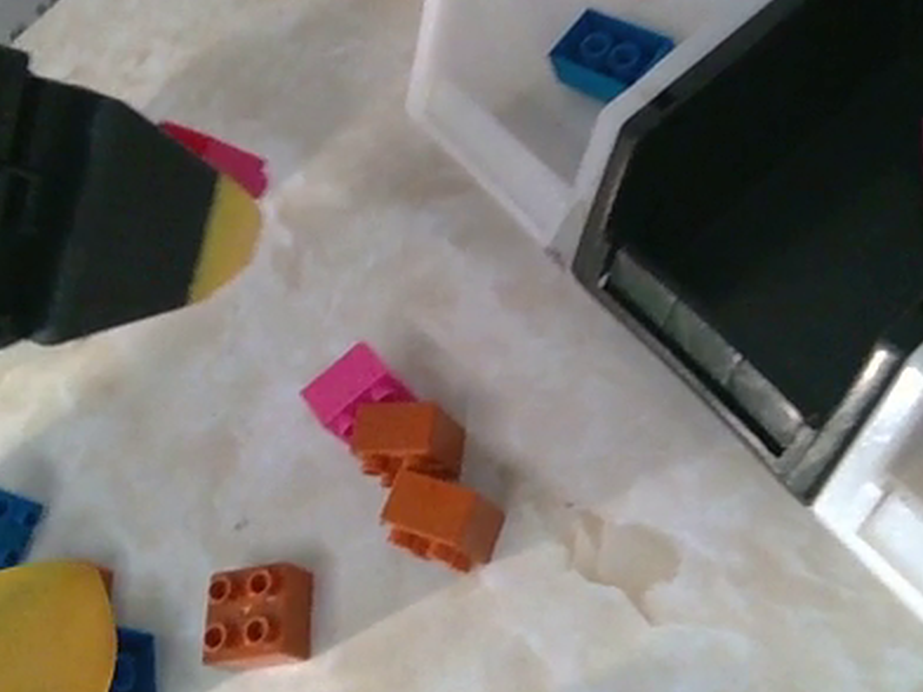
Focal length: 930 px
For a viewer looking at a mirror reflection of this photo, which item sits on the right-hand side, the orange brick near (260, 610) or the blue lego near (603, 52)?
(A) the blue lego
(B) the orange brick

(B) the orange brick

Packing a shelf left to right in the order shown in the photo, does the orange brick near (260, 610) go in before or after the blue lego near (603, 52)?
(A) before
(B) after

(A) before

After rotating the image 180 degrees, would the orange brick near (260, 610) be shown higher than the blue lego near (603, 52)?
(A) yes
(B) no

(A) yes

